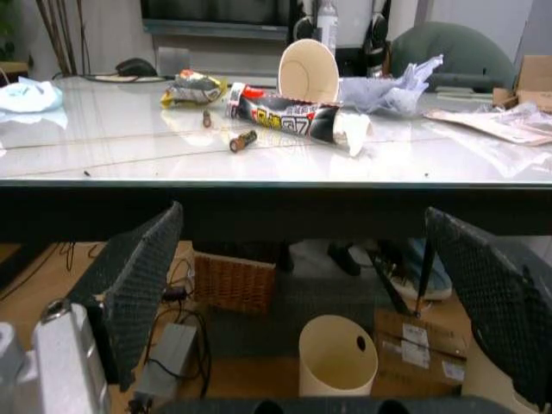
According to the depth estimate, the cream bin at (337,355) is ninety-three centimetres from the camera.
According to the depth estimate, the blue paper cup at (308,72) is forty-two centimetres from the camera.
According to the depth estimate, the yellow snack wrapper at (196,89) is forty-four centimetres from the camera.
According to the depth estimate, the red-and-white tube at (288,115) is thirty-four centimetres from the camera.
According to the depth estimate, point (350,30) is one hundred two centimetres from the camera.
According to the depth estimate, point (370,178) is twenty-four centimetres from the camera.
